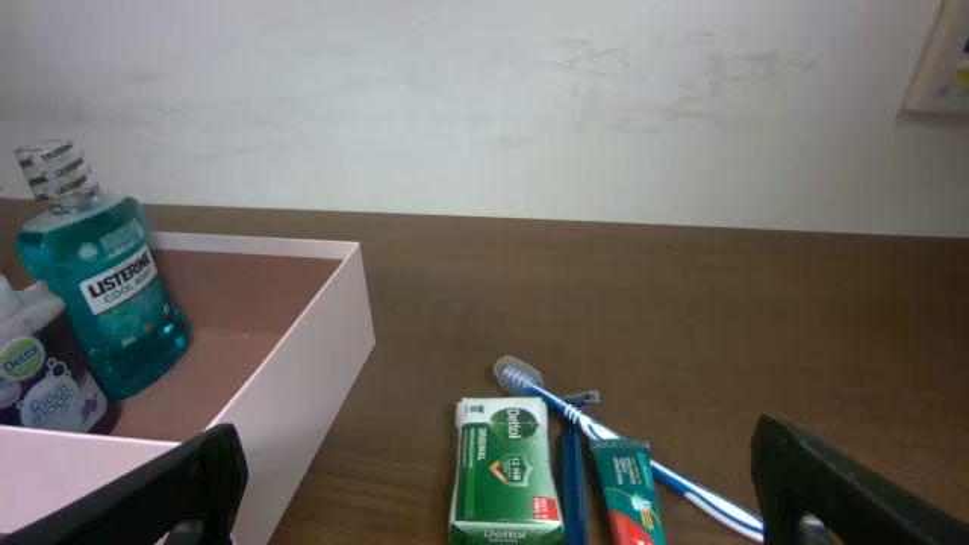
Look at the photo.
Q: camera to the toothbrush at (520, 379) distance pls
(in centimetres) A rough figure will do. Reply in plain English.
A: Maybe 33cm.
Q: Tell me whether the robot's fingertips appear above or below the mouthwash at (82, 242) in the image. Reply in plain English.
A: The robot's fingertips appear below the mouthwash at (82, 242) in the image.
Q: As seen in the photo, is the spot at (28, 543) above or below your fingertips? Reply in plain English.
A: The spot at (28, 543) appears below the fingertips in the photo.
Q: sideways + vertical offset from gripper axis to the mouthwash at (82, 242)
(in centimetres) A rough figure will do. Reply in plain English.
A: Move 25cm to the left and 4cm down.
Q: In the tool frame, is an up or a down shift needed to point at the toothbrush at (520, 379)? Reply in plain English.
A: Move down.
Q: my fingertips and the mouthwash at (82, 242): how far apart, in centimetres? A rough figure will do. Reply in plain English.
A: 33cm in a straight line.
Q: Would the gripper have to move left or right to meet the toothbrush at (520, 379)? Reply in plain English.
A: It's right for the toothbrush at (520, 379).
